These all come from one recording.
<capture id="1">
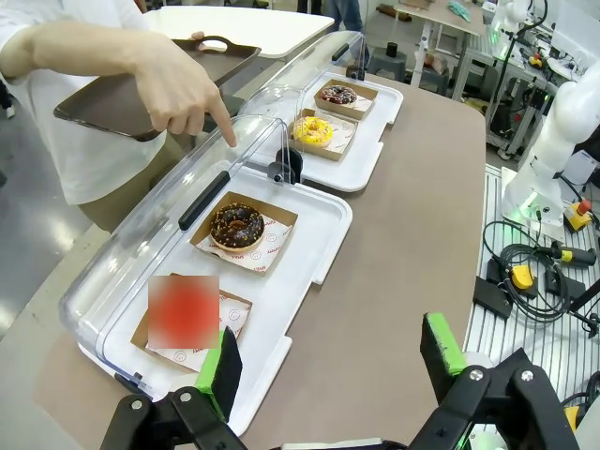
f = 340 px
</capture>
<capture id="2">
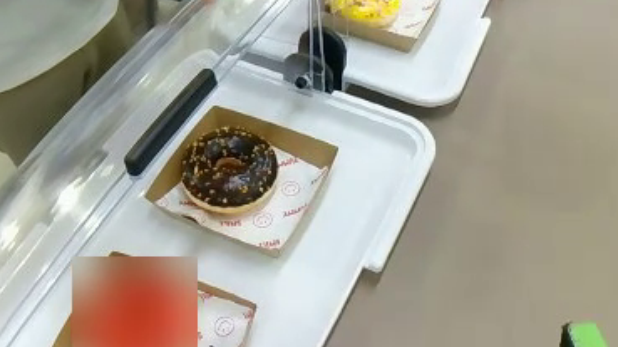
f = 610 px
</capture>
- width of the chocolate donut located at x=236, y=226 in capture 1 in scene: 93 mm.
